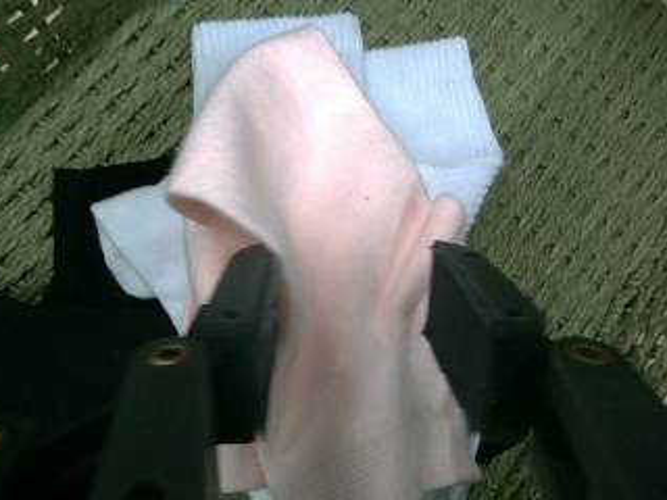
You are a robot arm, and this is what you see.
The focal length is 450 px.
The distance from the camera to the pale blue-white cloth at (432, 103) is 192 mm.
The actual distance between the pale blue-white cloth at (432, 103) and the pink cloth at (338, 282) is close to 122 mm.
Looking at the pink cloth at (338, 282) and the point at (461, 76), the one further back is the point at (461, 76).
The picture puts the point at (488, 248) at a depth of 192 mm.
The depth of the point at (26, 292) minus the depth of the point at (488, 382) comes out to 86 mm.
From where the picture was taken, the point at (388, 363) is about 96 mm away.
